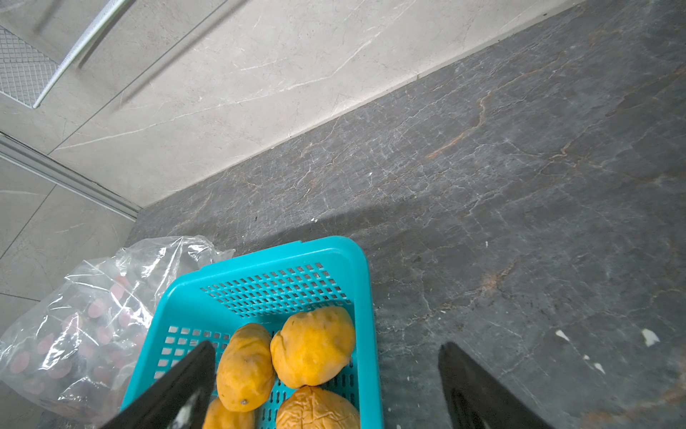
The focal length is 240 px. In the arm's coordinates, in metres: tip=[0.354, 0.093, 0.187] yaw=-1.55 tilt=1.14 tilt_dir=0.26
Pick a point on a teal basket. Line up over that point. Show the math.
Teal basket: at (272, 283)
Going straight down, the gripper lands at: (417, 378)
Offset right in the picture: about -0.120 m
Offset up in the picture: about 0.079 m
Picture right, in the arm's axes = (cos(yaw), sin(yaw)) = (cos(-1.55), sin(-1.55)) = (0.021, -1.000)
Picture up, in the arm's axes = (-sin(yaw), cos(yaw)) = (1.000, 0.021)
Move = offset right * picture right + offset up * picture up = -0.120 * (0.021, -1.000) + 0.079 * (1.000, 0.021) = (0.076, 0.122) m
New position = tip + move = (0.354, 0.093) + (0.076, 0.122) = (0.430, 0.215) m
Distance to move = sqrt(0.076^2 + 0.122^2) = 0.144 m
Lined up already (within 0.02 m)? 0.144 >= 0.02, so no
